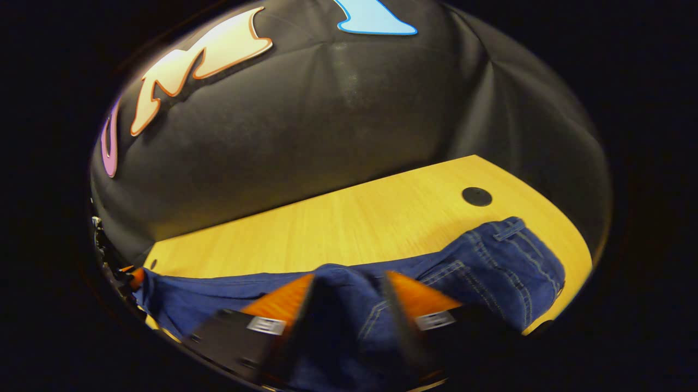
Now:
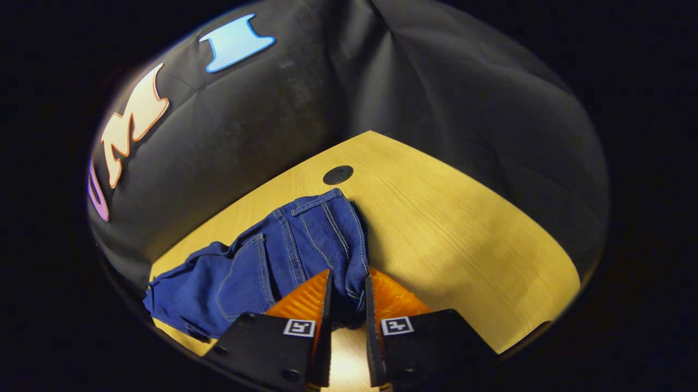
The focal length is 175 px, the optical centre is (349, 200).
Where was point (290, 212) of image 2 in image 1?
[492, 237]
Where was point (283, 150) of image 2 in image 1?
[399, 152]
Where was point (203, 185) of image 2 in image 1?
[278, 166]
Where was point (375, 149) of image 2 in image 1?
[495, 177]
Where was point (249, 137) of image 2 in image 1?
[369, 124]
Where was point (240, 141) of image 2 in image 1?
[356, 125]
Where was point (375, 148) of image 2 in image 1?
[494, 175]
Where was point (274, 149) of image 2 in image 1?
[391, 148]
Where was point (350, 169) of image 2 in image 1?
[486, 192]
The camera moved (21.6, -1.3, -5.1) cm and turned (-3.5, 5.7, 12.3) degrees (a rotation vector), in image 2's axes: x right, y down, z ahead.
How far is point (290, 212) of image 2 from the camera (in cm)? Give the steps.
Same point in image 1: (492, 237)
Lens distortion: too large to triangulate
Depth ≈ 20.6 cm
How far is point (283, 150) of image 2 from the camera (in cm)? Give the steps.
Same point in image 1: (399, 152)
Lens distortion: too large to triangulate
Depth ≈ 41.3 cm
